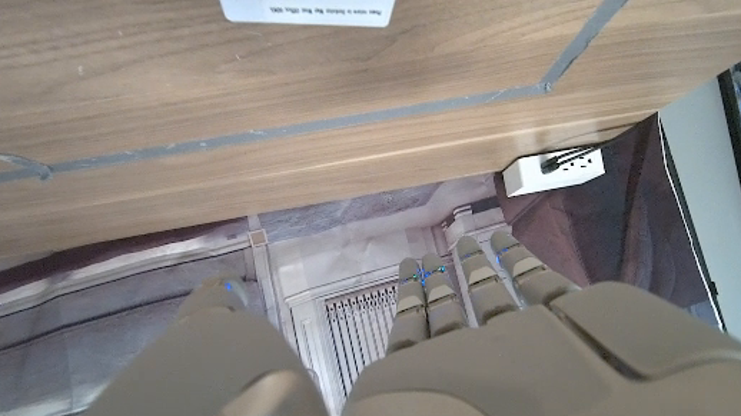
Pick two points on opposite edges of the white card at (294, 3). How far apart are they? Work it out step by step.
True span ≈ 8.6 cm
Endpoints: (221, 3), (394, 3)
Span in pixels = 394 - 221 = 173 px
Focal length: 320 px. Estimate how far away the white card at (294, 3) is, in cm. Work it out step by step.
Depth = focal length · true span / span in pixels = 320 · 8.6 / 173 = 15.9 cm
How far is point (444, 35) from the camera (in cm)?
20.5
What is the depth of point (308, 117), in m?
0.270
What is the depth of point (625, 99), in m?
0.377
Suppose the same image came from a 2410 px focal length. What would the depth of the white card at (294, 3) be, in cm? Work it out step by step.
Depth = focal length · true span / span in pixels = 2410 · 8.6 / 173 = 119.8 cm
